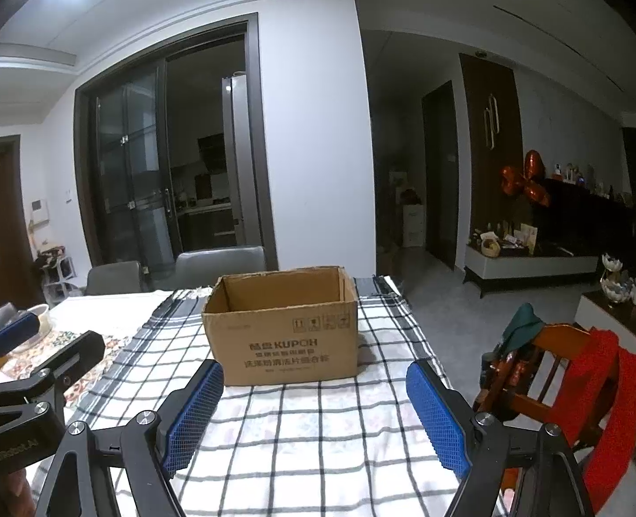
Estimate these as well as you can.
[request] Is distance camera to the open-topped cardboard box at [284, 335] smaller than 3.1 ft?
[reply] Yes
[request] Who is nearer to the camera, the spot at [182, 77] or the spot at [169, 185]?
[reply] spot at [169, 185]
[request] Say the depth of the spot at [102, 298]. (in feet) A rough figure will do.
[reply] 3
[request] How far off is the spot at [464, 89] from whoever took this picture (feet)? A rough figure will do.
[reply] 6
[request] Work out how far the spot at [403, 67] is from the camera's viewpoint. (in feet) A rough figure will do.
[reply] 9
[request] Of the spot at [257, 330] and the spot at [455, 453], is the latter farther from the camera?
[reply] No
